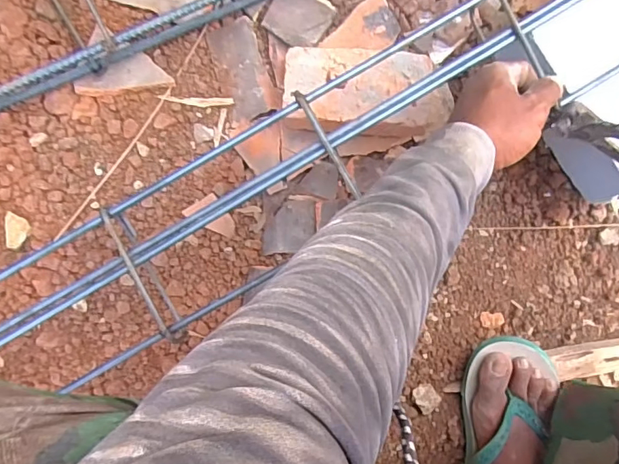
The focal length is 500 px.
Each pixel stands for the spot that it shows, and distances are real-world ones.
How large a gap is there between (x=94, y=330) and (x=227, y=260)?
173mm

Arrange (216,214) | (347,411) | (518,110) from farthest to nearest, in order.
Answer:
(216,214)
(518,110)
(347,411)

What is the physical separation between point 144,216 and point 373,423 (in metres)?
0.448

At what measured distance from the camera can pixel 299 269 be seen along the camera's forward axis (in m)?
0.273

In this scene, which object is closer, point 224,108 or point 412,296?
point 412,296

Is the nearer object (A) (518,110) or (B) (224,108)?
(A) (518,110)

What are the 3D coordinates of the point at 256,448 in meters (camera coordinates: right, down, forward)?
(-0.020, 0.083, 0.187)

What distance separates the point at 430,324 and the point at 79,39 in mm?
527

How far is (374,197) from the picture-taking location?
0.346 m

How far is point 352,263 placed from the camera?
27.7 cm

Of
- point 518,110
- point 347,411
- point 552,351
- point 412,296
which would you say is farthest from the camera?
point 552,351

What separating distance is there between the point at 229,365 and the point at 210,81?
46.2 centimetres

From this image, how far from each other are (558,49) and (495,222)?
0.685ft

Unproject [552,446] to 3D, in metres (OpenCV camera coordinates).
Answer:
(0.263, 0.232, 0.501)

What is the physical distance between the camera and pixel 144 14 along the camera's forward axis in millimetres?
614

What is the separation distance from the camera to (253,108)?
0.611m

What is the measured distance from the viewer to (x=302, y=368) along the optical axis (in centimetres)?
22.9

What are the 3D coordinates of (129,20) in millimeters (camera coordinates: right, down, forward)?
(-202, -237, 614)

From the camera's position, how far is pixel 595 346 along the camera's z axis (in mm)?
581

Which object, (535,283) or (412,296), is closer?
(412,296)

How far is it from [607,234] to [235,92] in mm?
481

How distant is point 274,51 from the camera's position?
60.6cm

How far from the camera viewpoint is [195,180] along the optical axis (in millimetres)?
617
